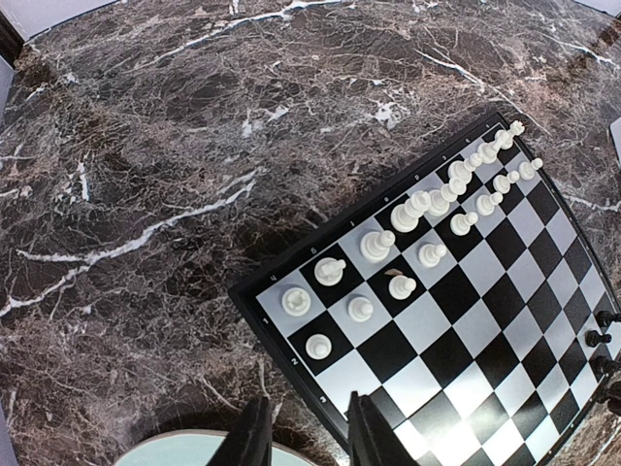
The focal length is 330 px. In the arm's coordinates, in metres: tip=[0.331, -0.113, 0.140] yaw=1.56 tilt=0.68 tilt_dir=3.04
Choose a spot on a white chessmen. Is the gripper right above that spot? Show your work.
White chessmen: pixel (328, 269)
Spot straight below the gripper: (297, 365)
Offset right in the picture ~ 0.018 m
Offset up in the picture ~ 0.059 m
Picture right, in the arm's axes = (cos(yaw), sin(yaw)) = (cos(1.56), sin(1.56)) = (0.011, 1.000)
Picture up, in the arm's axes = (-sin(yaw), cos(yaw)) = (-1.000, 0.011)
Move = offset right * picture right + offset up * picture up = 0.018 * (0.011, 1.000) + 0.059 * (-1.000, 0.011) = (-0.059, 0.019) m
Target = tip + move = (0.331, -0.113) + (-0.059, 0.019) = (0.272, -0.094) m
Distance to move = sqrt((-0.059)**2 + 0.019**2) = 0.062 m
Lined up (within 0.02 m)? 0.062 >= 0.02, so no
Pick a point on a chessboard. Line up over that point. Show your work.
Chessboard: pixel (471, 361)
Spot straight below the gripper: (297, 365)
Offset right in the picture ~ 0.123 m
Offset up in the picture ~ -0.008 m
Picture right, in the arm's axes = (cos(yaw), sin(yaw)) = (cos(1.56), sin(1.56)) = (0.011, 1.000)
Picture up, in the arm's axes = (-sin(yaw), cos(yaw)) = (-1.000, 0.011)
Move = offset right * picture right + offset up * picture up = 0.123 * (0.011, 1.000) + (-0.008) * (-1.000, 0.011) = (0.009, 0.123) m
Target = tip + move = (0.331, -0.113) + (0.009, 0.123) = (0.340, 0.010) m
Distance to move = sqrt(0.009**2 + 0.123**2) = 0.123 m
Lined up to begin with (within 0.02 m)? 0.123 >= 0.02, so no
